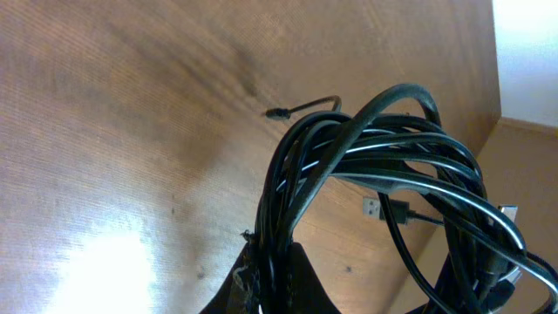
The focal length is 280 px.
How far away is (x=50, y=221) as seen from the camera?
0.632ft

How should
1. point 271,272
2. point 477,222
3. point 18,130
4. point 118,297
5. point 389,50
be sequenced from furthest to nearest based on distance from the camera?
point 389,50 → point 118,297 → point 18,130 → point 477,222 → point 271,272

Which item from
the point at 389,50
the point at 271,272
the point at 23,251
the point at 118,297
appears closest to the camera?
the point at 271,272

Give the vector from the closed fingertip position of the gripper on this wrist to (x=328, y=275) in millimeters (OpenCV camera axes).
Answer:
(84, 168, 388)

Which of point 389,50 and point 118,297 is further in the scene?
point 389,50

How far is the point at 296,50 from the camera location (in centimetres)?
27.1

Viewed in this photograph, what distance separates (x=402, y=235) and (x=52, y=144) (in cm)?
65.8

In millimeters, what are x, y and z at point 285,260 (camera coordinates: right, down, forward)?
(2, 31, 85)

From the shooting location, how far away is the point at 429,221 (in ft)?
2.32

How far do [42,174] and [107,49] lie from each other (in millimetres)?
91

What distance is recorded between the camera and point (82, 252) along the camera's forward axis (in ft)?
0.70

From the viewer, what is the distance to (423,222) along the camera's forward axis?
0.70 meters

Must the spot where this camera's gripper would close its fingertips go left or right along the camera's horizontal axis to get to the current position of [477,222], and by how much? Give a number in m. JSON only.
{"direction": "right", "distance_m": 0.089}

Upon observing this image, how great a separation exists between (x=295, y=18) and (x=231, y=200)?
0.18 metres

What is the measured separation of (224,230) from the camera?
0.30 metres

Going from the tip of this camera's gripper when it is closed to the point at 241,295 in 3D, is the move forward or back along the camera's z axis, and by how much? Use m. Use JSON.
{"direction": "back", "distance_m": 0.033}

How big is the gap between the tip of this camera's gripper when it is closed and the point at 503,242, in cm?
10.6

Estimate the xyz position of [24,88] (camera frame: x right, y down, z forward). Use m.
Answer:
(-0.146, -0.040, 0.161)

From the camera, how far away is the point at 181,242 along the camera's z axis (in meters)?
0.27

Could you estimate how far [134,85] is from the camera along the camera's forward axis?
19.5cm

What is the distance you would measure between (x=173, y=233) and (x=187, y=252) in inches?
1.19

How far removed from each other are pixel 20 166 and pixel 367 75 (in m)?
0.34

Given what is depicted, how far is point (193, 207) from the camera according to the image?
0.26 m

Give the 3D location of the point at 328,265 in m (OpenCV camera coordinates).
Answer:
(0.081, 0.180, 0.471)

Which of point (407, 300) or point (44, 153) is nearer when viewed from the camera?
point (44, 153)

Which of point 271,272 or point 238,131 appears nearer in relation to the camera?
point 271,272

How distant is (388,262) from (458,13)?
1.680 ft
